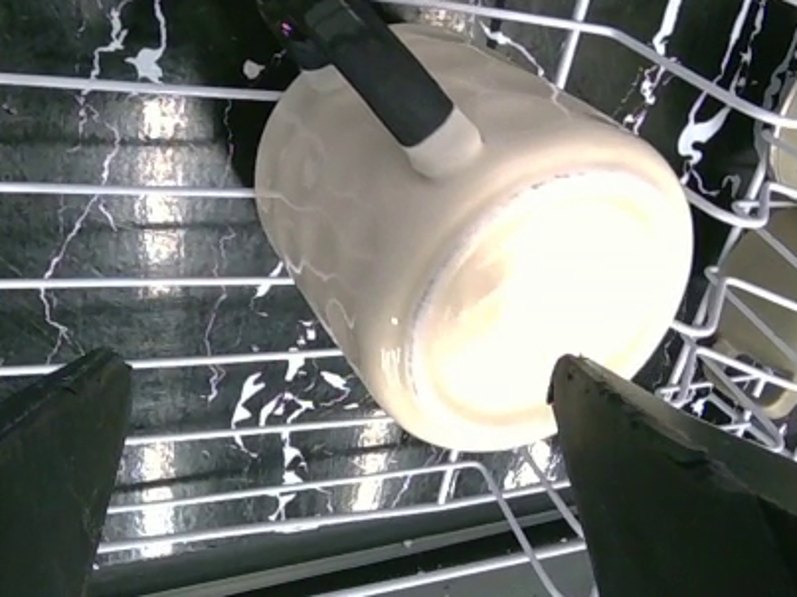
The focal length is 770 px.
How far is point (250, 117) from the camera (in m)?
0.239
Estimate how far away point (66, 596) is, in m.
0.115
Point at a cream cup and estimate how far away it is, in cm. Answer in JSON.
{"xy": [471, 275], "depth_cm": 15.4}
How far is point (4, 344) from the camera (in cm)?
24.2
